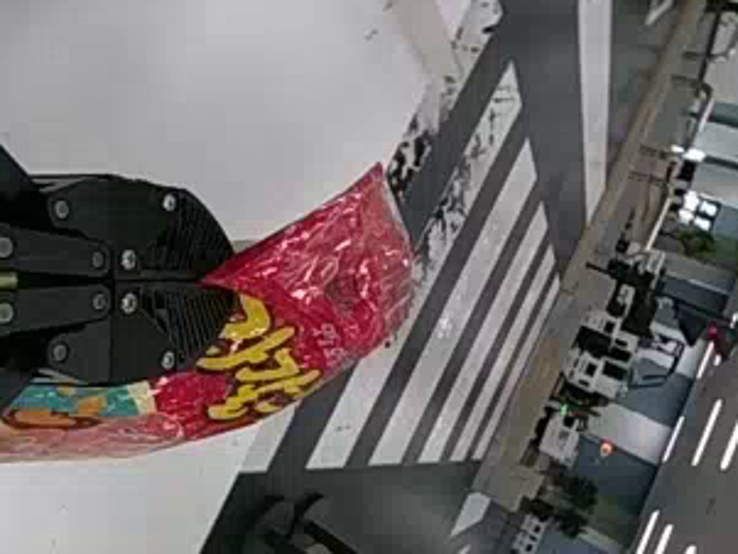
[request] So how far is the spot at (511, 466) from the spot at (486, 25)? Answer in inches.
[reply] Around 228.1 inches, point to point.
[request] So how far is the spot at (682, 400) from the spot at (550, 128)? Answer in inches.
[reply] Around 465.4 inches, point to point.
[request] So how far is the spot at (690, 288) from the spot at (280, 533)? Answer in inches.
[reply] Around 543.9 inches, point to point.
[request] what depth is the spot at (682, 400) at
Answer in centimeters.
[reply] Somewhere near 1265.4 centimeters.
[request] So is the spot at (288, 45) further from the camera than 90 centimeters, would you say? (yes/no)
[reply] no
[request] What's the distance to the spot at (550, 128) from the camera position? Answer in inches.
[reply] About 144.3 inches from the camera.
